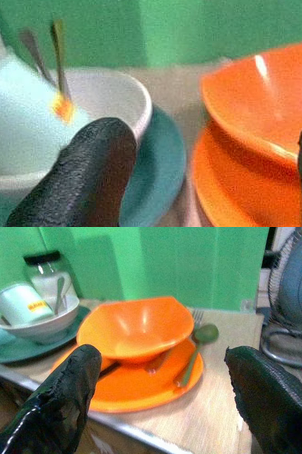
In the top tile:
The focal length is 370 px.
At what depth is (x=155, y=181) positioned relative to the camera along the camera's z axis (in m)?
0.29

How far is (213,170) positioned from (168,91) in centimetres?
17.5

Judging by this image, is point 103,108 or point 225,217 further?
point 103,108

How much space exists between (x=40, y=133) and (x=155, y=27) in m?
0.27

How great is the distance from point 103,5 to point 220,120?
0.27 m

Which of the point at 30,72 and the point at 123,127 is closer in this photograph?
the point at 123,127

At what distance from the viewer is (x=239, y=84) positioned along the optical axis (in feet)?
1.16

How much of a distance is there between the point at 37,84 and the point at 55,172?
0.21 metres

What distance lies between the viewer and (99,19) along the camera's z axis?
489mm

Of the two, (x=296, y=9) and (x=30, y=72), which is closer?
(x=30, y=72)

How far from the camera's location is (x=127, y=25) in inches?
19.31

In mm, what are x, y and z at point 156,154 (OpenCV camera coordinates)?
(5, 35, 315)

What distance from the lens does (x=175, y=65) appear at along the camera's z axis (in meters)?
0.51

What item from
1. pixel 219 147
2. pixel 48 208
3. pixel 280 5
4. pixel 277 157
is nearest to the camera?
pixel 48 208

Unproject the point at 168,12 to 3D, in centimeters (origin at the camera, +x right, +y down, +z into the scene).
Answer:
(2.3, -13.0, 47.7)

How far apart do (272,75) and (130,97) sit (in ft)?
0.49

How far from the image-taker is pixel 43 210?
6.5 centimetres

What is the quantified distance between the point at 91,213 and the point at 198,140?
26.4 cm

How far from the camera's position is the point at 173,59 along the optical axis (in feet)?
1.67

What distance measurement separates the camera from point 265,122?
353 mm

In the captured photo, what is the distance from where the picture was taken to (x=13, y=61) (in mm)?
270

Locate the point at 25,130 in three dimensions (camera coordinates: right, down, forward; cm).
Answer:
(-8.3, 1.1, 25.6)

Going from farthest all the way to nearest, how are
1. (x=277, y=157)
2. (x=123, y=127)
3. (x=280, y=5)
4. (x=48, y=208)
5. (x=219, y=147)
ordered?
(x=280, y=5)
(x=219, y=147)
(x=277, y=157)
(x=123, y=127)
(x=48, y=208)
